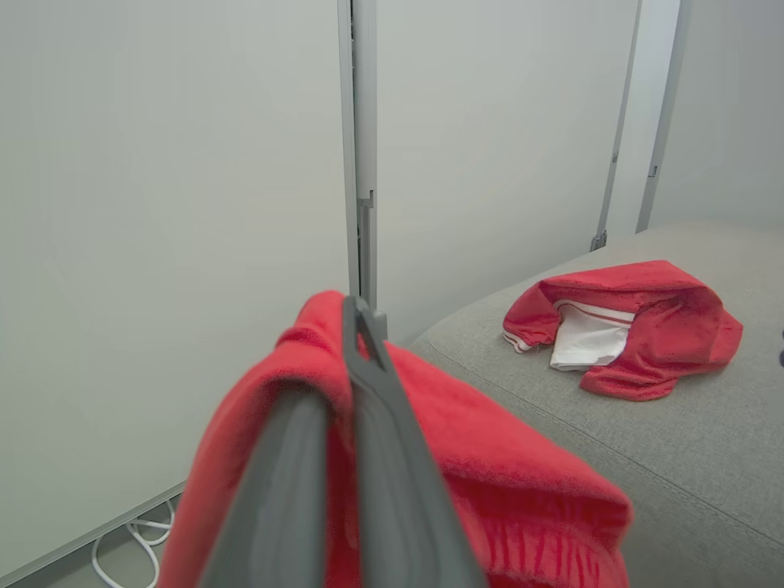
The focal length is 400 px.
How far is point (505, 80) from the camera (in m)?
0.87
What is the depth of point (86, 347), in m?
0.52
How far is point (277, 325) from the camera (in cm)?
70.0
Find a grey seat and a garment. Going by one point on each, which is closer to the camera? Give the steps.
Grey seat: at (737, 458), depth ≈ 32.1 cm
Garment: at (639, 327), depth ≈ 40.2 cm
Depths: 32.1 < 40.2
Closer: grey seat
